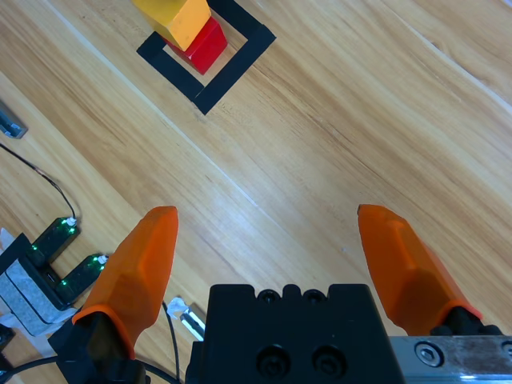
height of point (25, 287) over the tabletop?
2.0 cm.
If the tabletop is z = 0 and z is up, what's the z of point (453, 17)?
0.0 cm.
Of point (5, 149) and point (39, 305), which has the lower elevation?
Point (5, 149).
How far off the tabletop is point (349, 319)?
22.6 cm.
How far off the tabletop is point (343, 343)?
23.1 cm.
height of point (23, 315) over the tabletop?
2.1 cm.
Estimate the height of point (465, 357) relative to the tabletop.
22.3 cm.
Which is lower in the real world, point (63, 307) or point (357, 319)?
Point (63, 307).
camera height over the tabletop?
30.2 cm.
